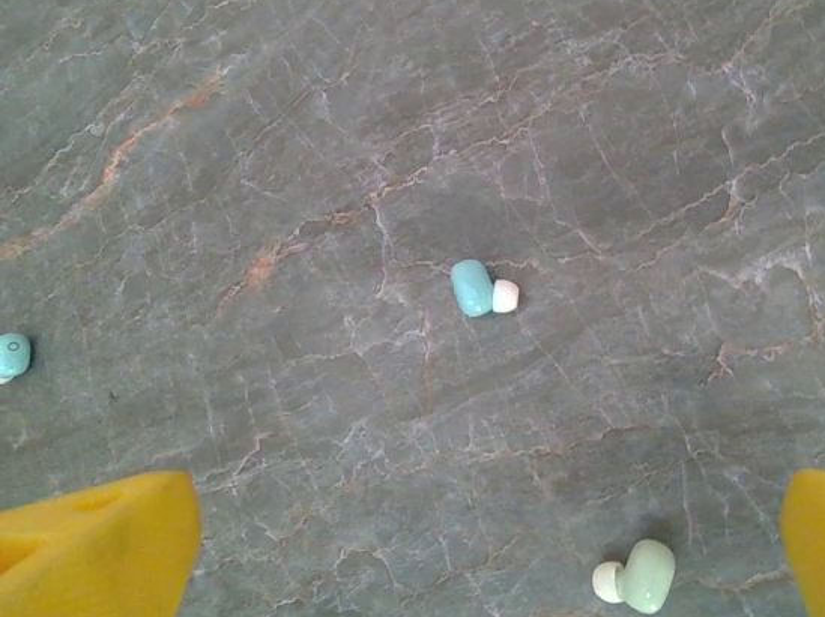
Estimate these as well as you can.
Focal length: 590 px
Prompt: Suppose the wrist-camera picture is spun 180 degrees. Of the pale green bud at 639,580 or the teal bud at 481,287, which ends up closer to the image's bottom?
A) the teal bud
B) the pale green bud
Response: A)

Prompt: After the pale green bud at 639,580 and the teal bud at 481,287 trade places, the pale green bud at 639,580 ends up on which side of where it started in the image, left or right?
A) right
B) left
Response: B)

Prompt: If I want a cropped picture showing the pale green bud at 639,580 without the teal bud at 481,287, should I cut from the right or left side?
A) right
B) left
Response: B)

